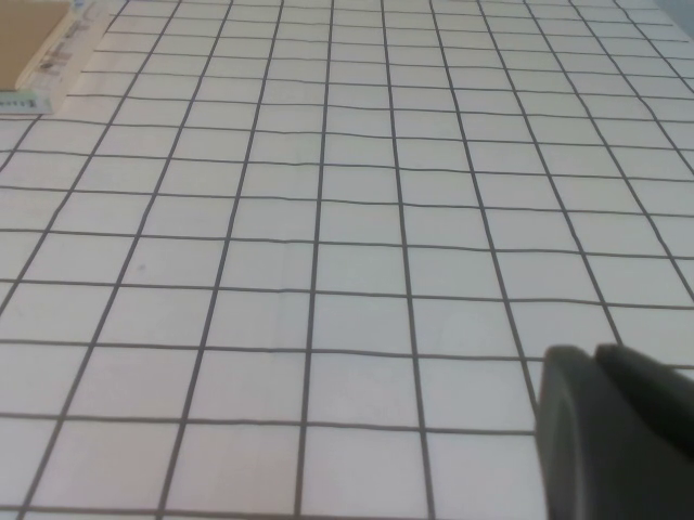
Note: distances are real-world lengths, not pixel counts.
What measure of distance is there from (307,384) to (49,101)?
29.6 centimetres

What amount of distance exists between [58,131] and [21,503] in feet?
0.896

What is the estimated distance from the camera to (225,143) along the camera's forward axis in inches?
16.96

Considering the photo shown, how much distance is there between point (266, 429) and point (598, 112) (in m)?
0.362

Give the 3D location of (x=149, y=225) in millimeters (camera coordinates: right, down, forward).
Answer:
(-104, -23, 361)

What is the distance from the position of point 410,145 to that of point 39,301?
0.248m

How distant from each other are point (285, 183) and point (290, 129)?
0.223 feet

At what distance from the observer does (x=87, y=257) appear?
0.339 metres

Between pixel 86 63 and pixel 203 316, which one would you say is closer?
pixel 203 316

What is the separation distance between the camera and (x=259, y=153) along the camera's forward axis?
16.69 inches

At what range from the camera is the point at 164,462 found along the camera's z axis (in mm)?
250

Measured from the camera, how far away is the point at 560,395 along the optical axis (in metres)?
0.097

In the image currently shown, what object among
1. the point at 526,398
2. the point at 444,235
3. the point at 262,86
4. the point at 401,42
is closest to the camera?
the point at 526,398

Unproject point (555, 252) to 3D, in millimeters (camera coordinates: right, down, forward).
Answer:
(118, -8, 358)

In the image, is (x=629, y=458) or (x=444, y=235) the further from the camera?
(x=444, y=235)

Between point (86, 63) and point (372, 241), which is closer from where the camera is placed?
point (372, 241)

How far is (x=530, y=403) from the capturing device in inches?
10.99

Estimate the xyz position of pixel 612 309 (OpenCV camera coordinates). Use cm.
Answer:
(13.5, 2.1, 32.6)

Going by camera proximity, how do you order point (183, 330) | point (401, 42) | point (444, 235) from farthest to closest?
point (401, 42)
point (444, 235)
point (183, 330)

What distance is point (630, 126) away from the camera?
473 mm

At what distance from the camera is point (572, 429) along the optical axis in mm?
85

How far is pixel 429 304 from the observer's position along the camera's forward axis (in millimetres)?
322

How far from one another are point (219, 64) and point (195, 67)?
19 mm
